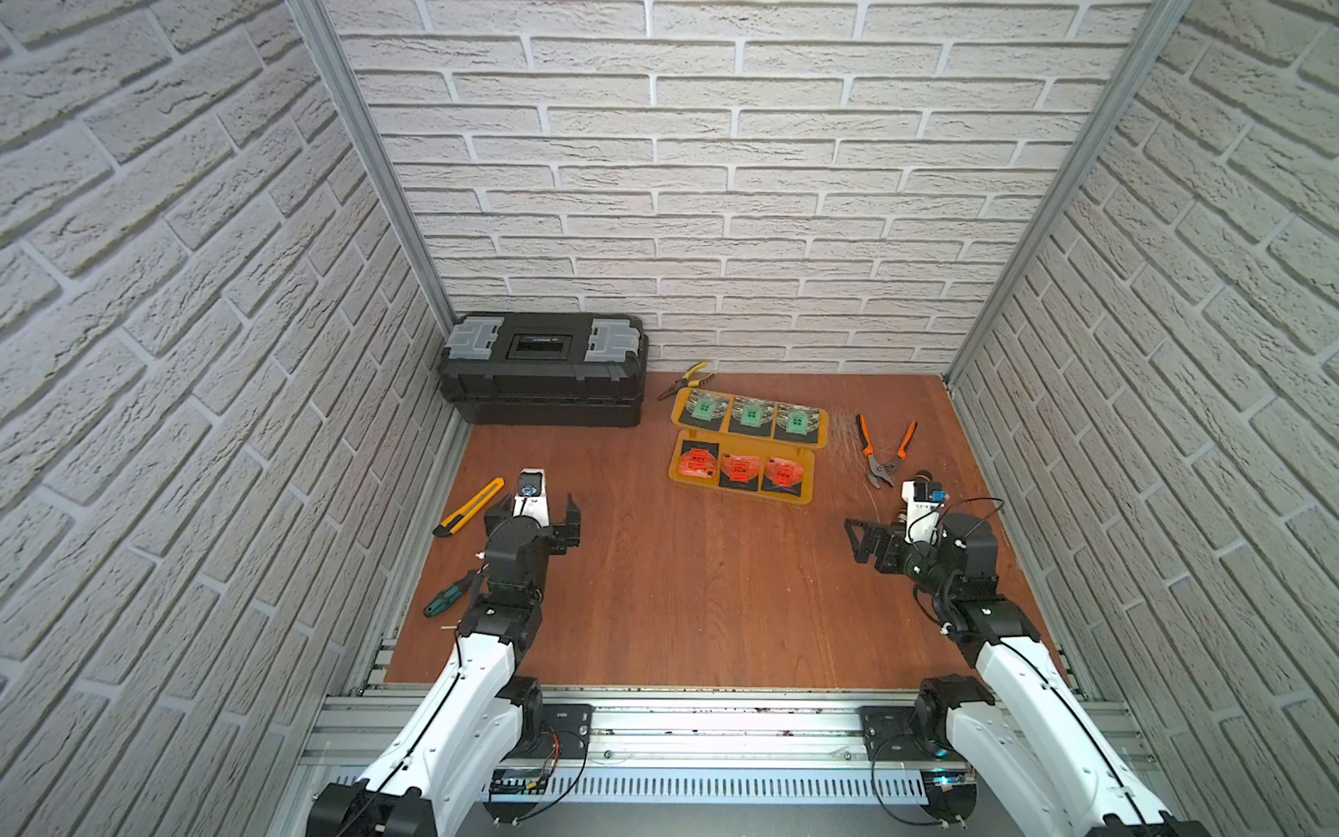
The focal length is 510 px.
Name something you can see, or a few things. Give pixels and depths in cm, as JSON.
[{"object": "orange handled groove pliers", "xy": [878, 473], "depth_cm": 104.4}, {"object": "yellow black small pliers", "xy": [691, 378], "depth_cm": 122.3}, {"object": "yellow utility knife", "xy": [475, 504], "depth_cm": 98.8}, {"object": "black plastic toolbox", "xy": [524, 369], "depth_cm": 100.7}]
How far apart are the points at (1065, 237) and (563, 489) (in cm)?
105.4
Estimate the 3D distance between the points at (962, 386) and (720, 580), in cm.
80.9
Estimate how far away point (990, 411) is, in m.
1.129
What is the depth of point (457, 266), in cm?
104.5
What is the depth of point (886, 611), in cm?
87.8
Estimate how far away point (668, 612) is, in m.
0.873
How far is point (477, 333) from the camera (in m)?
1.048
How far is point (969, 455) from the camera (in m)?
1.091
